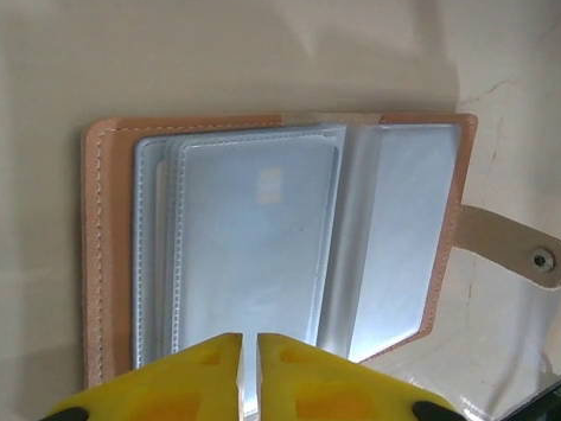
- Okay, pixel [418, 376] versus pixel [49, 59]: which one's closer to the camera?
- Pixel [49, 59]
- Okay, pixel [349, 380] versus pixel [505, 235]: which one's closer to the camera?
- Pixel [349, 380]
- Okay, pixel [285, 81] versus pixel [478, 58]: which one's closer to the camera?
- Pixel [285, 81]
